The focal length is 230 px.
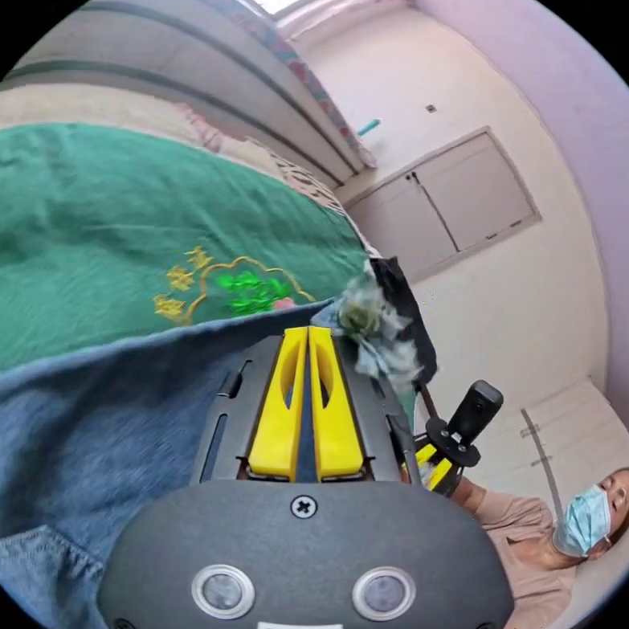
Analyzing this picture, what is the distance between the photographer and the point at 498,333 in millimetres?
2384

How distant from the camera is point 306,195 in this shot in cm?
72.6

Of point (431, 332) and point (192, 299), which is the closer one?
point (192, 299)

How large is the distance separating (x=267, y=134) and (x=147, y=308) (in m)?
1.684

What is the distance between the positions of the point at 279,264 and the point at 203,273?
18.0 cm

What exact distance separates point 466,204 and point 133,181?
3.101 meters

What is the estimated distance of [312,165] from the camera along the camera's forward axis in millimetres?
1976

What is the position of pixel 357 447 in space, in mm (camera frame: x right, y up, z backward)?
(14, -43, -65)

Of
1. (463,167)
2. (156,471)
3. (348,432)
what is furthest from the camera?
(463,167)

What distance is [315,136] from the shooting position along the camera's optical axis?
1.529 meters

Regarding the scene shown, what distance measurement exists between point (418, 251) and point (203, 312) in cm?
291.0

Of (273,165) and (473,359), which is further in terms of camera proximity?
(473,359)

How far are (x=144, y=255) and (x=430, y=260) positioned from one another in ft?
9.821

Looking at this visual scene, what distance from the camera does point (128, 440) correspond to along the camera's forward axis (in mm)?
116

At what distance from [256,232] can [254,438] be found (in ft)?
1.324

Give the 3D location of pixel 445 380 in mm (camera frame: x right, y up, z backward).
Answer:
(1879, -905, -2824)

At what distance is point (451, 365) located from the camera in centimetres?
274.9

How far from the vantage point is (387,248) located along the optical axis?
9.067 ft

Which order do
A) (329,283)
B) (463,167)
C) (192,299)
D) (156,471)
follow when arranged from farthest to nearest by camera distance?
(463,167)
(329,283)
(192,299)
(156,471)

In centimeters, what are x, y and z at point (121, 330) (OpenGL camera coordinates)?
(-17.5, -1.1, -16.0)

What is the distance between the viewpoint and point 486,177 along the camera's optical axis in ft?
6.492

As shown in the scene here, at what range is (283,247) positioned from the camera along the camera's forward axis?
47.2cm

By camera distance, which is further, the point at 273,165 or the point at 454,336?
the point at 454,336
